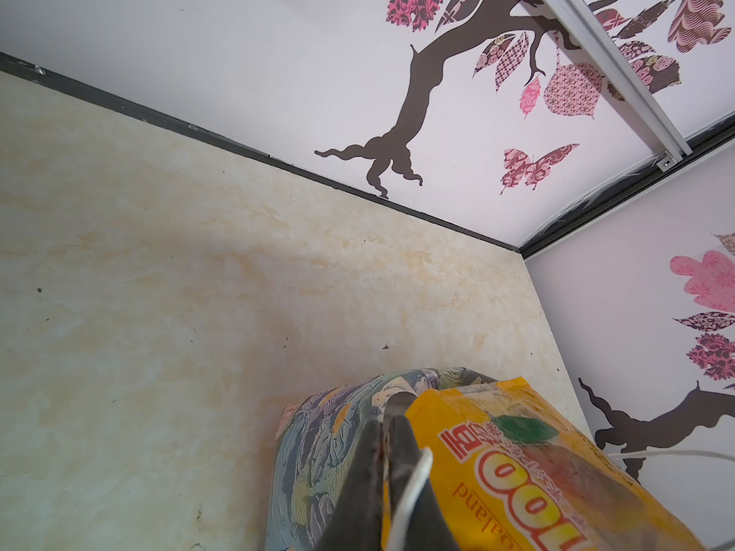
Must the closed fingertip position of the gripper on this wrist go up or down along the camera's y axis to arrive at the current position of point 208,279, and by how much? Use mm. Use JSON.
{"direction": "up", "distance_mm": 43}

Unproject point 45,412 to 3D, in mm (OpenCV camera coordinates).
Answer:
(-276, 110, 287)

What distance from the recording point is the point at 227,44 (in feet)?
1.373

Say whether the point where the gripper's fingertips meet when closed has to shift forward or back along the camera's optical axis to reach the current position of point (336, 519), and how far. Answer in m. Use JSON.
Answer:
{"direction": "back", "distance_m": 0.035}

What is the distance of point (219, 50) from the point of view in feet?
1.387

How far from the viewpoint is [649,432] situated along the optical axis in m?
0.680

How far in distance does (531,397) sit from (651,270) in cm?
75.0

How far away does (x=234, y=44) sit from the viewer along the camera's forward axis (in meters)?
0.420

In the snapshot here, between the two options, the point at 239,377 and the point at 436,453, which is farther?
the point at 239,377

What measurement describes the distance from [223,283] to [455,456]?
35.4cm

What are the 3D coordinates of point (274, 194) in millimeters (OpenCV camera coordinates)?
(-153, -127, 515)

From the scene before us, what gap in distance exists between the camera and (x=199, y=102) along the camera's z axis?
476 mm

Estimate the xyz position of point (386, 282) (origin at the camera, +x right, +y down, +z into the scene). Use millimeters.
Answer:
(37, 11, 569)

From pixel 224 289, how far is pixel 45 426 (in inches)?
7.34

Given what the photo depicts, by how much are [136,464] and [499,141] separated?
2.375ft

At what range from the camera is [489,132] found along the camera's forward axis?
0.602 meters

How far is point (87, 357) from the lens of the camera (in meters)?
0.315

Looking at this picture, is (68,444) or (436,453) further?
(68,444)

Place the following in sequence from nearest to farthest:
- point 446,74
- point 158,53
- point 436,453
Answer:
point 436,453 < point 158,53 < point 446,74

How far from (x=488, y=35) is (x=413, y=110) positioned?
5.98 inches

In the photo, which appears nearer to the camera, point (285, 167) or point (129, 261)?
point (129, 261)

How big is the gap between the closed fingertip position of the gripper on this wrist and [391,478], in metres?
0.024

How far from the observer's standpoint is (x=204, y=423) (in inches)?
13.43

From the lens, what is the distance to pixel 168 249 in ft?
1.292

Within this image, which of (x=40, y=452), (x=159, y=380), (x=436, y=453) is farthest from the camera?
(x=159, y=380)

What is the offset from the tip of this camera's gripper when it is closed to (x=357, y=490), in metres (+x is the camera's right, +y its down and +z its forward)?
(-0.007, -0.005, -0.029)

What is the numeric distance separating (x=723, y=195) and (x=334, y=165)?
83.2cm
